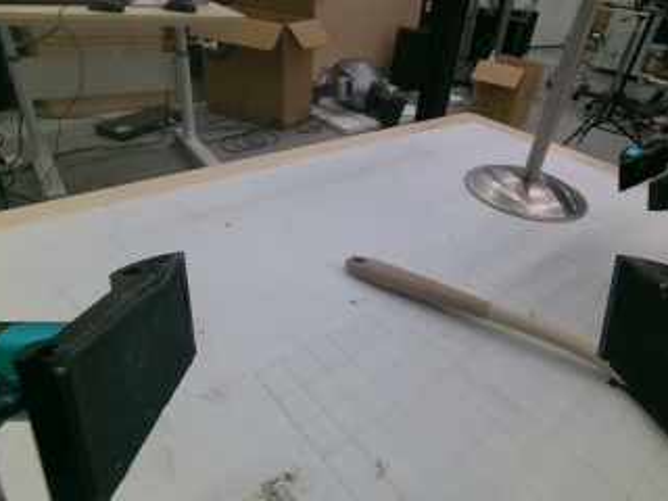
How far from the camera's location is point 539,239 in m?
0.467

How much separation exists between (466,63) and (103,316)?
3.864 m

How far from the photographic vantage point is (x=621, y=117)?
123.23 inches

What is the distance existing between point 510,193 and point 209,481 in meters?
0.450

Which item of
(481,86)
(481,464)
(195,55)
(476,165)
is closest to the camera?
(481,464)

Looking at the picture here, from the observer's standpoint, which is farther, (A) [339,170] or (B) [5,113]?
(B) [5,113]

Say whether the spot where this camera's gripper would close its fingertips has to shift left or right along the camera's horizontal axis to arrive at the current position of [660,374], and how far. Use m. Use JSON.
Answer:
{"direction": "right", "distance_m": 0.042}

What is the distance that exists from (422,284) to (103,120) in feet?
7.759

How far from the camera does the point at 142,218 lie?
1.435 feet

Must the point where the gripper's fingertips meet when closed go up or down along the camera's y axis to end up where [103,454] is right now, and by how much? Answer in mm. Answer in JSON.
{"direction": "down", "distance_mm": 19}

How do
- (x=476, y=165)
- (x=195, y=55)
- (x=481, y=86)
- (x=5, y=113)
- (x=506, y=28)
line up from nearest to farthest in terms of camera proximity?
(x=476, y=165)
(x=5, y=113)
(x=195, y=55)
(x=481, y=86)
(x=506, y=28)

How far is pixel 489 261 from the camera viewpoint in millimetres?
422

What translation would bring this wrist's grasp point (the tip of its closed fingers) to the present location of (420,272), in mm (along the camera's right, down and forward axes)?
(63, 12, 287)

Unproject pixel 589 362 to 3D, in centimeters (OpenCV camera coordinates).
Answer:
(18.4, 8.0, 31.7)

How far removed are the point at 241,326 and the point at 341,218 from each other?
181 millimetres

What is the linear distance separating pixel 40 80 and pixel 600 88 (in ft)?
12.147

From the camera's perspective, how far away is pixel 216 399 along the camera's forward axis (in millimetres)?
275

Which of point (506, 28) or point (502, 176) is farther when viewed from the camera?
point (506, 28)

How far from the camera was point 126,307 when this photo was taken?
6.6 cm

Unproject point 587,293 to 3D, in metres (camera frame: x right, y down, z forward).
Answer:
(0.226, 0.038, 0.393)

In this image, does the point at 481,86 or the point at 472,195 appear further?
the point at 481,86

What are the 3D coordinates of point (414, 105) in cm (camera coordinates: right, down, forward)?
(48.1, -86.4, 268.0)

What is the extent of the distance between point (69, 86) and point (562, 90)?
1806mm

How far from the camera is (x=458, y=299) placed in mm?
348

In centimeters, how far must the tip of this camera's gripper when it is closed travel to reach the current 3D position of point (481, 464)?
19.2

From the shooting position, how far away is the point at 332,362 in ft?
1.005

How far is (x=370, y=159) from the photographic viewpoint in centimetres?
60.5
